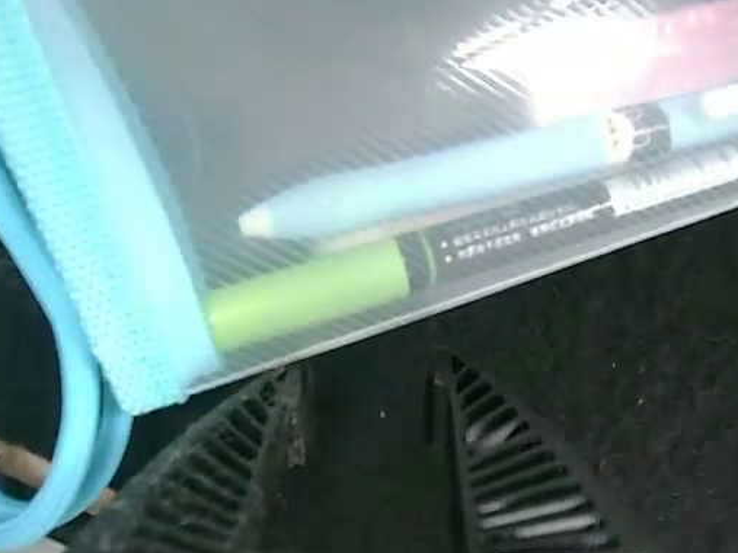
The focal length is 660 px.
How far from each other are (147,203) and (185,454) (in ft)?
0.14

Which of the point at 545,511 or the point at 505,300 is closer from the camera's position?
the point at 545,511

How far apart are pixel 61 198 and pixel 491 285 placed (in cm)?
8.9

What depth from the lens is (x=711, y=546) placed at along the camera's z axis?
190 mm

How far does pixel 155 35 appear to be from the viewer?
122 millimetres

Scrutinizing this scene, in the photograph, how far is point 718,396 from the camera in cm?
17.6

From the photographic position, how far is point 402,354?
0.504 ft

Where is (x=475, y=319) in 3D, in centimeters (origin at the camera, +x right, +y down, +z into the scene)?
(2.5, 1.0, 15.5)

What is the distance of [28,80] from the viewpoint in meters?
0.10

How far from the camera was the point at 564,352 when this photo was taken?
16.2 cm

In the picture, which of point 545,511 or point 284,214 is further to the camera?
point 284,214

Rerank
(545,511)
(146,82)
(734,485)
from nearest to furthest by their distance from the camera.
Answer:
(545,511) < (146,82) < (734,485)

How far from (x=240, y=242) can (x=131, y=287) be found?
0.02 m

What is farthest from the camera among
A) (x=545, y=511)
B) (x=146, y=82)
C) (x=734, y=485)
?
(x=734, y=485)

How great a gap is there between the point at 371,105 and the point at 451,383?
0.193 ft

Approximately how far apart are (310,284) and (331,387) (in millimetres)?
36

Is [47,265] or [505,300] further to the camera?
[505,300]

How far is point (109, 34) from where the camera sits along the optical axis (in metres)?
0.12

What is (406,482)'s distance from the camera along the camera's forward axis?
0.534ft

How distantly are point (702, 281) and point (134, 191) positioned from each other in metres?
0.13

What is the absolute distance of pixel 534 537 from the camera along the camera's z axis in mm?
86

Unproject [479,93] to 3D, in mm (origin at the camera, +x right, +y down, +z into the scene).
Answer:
(24, -39, 142)

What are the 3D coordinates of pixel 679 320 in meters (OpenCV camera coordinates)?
(0.078, 0.011, 0.166)
